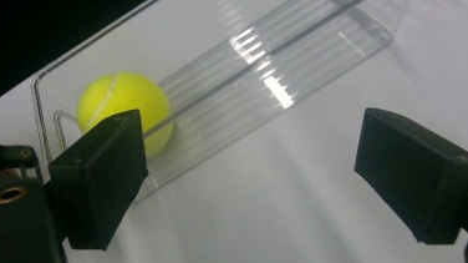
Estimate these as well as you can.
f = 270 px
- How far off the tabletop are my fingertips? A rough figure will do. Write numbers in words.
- four inches
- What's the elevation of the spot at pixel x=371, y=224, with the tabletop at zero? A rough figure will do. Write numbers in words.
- zero inches
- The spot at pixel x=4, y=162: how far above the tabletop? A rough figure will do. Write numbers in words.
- three inches
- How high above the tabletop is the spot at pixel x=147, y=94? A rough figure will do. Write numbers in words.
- two inches
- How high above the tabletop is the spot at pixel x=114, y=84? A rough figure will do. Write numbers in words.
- three inches
